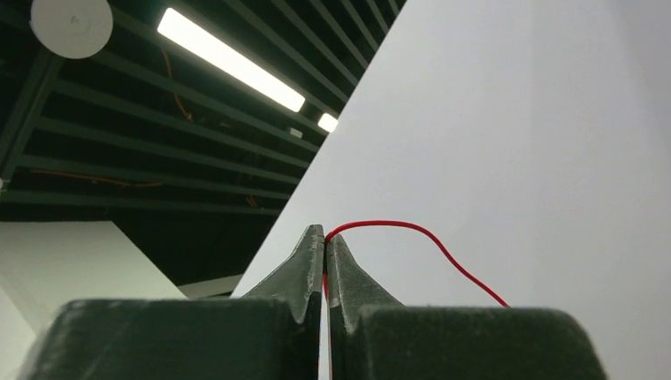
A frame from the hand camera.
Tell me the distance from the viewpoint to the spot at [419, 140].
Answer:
0.6 metres
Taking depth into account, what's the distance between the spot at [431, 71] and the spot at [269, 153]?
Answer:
2.0 metres
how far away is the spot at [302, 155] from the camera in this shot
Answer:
2.9 metres
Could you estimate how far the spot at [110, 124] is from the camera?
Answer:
1.5 metres
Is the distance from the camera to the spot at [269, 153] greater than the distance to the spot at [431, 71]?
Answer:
yep
